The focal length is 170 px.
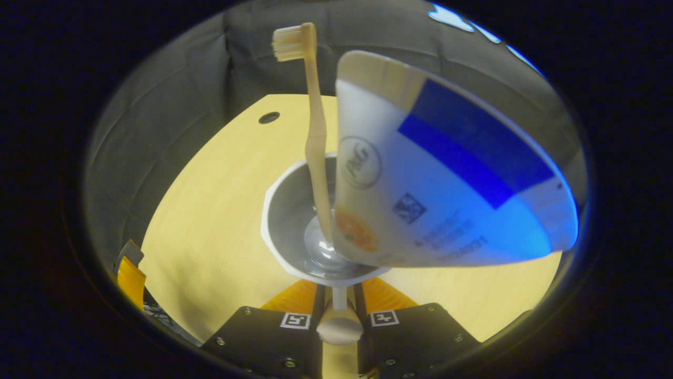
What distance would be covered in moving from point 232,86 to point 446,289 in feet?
3.15

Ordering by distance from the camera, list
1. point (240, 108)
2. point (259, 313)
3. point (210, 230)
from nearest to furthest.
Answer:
point (259, 313), point (210, 230), point (240, 108)

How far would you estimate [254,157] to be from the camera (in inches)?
10.70

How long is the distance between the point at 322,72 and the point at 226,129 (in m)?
0.35

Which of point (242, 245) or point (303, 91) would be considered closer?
point (242, 245)

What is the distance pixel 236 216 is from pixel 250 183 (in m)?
0.06

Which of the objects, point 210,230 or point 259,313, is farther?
point 210,230

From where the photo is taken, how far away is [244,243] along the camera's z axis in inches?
7.51

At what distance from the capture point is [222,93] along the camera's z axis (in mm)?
501

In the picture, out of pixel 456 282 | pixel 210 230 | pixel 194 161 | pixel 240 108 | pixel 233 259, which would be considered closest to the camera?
pixel 456 282

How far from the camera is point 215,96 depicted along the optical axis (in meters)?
0.50

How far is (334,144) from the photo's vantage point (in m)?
0.28

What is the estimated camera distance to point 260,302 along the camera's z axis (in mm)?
149

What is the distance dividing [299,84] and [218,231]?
2.082 ft

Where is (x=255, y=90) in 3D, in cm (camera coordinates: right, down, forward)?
(-34.6, -49.8, 52.2)

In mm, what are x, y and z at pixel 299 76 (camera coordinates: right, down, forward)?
(-146, -513, 484)

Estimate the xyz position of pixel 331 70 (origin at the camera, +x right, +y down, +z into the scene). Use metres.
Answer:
(-0.018, -0.429, 0.383)

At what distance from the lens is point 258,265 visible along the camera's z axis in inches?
6.93

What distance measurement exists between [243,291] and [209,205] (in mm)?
170

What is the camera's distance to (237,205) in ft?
0.73

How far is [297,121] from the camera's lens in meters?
0.32

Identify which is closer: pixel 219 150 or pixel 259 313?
pixel 259 313

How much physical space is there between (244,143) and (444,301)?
0.45 meters
